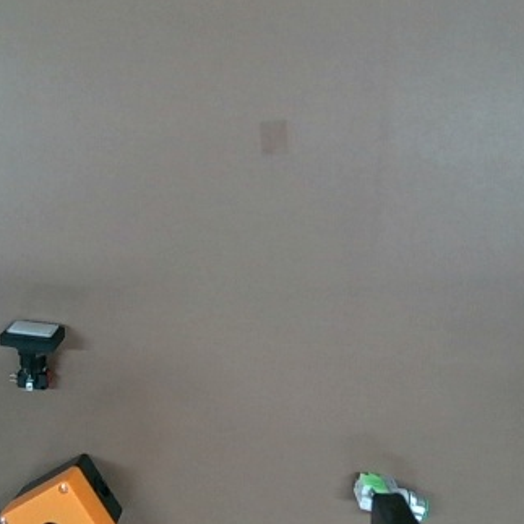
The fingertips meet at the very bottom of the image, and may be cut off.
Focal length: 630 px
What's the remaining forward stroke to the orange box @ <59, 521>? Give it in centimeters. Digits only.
36.4
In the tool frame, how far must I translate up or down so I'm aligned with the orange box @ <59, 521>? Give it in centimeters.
down: 18.6
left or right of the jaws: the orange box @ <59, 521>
left
